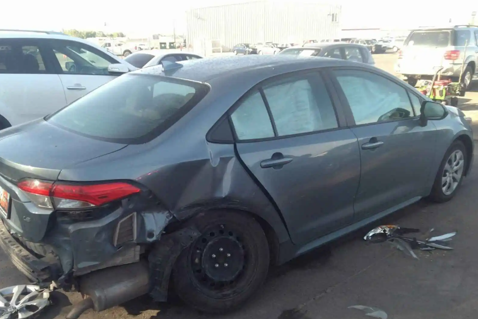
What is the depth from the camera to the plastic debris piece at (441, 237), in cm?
416.0
